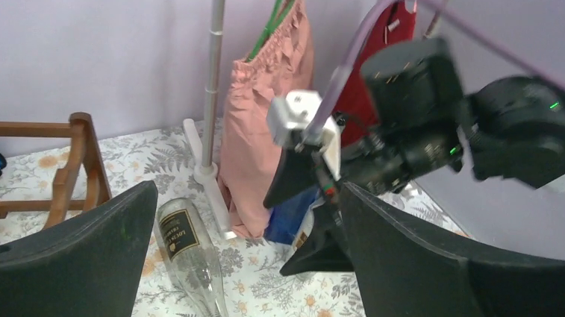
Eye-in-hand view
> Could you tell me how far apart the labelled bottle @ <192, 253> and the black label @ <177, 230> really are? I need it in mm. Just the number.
54
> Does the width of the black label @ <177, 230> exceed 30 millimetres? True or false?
True
